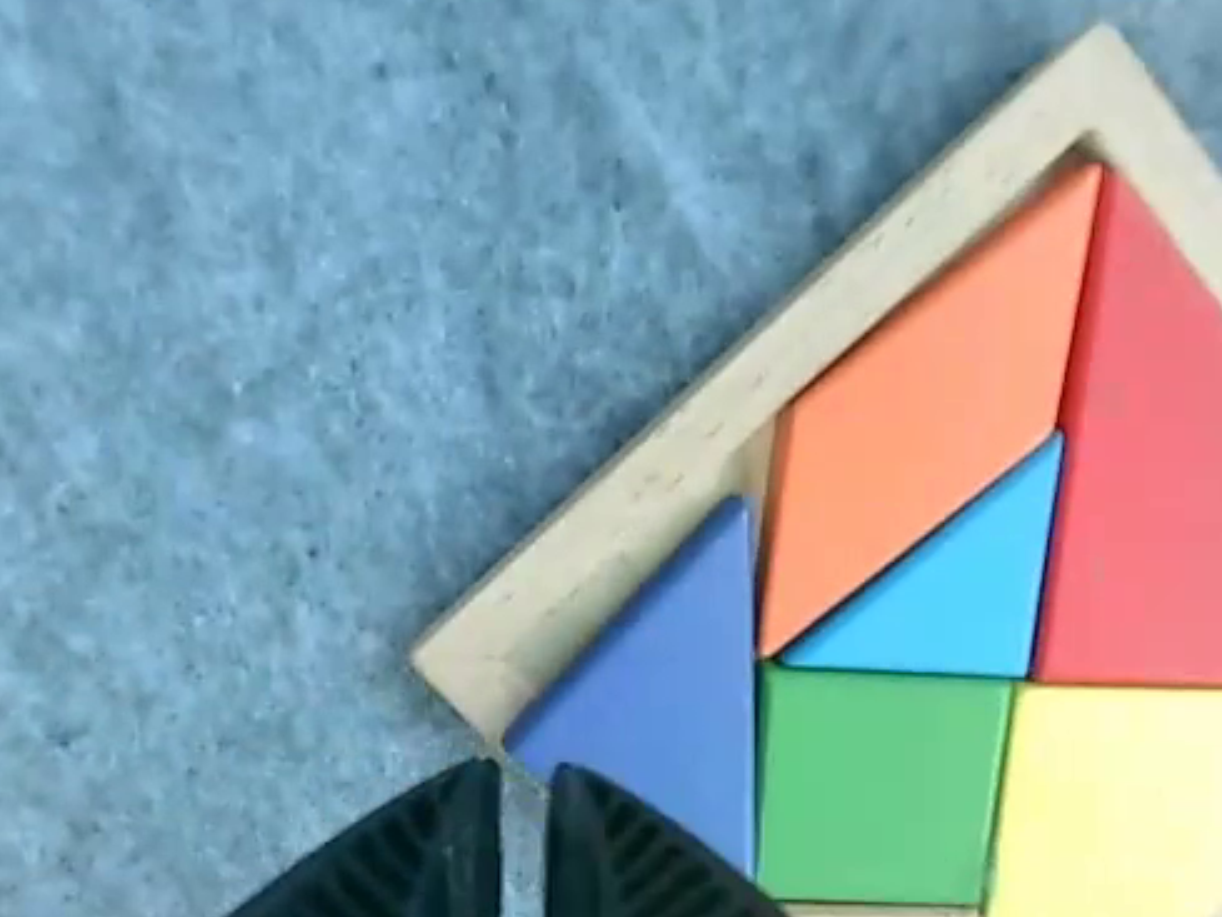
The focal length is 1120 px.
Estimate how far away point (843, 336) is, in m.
0.146
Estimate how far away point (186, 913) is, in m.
0.169
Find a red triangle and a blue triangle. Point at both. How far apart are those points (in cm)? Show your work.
Red triangle: at (1198, 545), depth ≈ 15.2 cm
Blue triangle: at (653, 708), depth ≈ 15.3 cm
Gap across the image ≈ 7.6 cm
Depth gap = 15.3 - 15.2 = 0.1 cm
Total distance = √(gap across the image² + depth gap²) = √(7.6² + 0.1²) = 7.6 cm
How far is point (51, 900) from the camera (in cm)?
16.8
